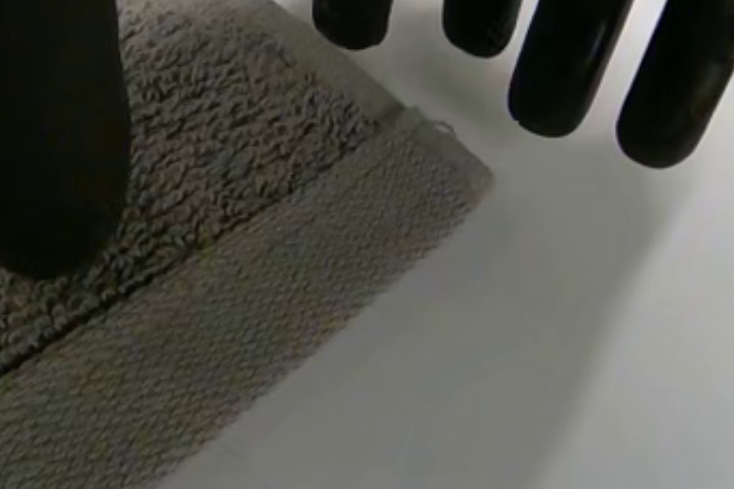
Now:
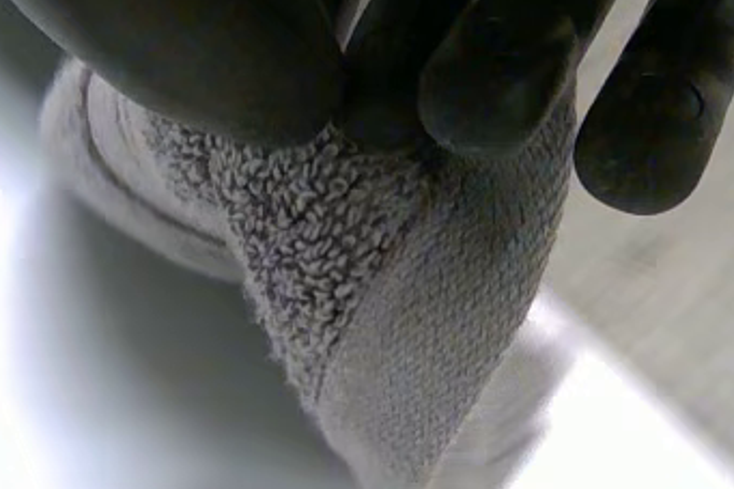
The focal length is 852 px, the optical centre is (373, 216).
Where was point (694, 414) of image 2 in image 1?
out of view
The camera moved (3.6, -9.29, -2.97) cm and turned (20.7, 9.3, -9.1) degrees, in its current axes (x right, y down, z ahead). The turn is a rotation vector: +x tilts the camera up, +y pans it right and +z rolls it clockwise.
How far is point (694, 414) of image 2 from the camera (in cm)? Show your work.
In image 1: out of view, so can't triangulate
Estimated depth ~ 57.6 cm
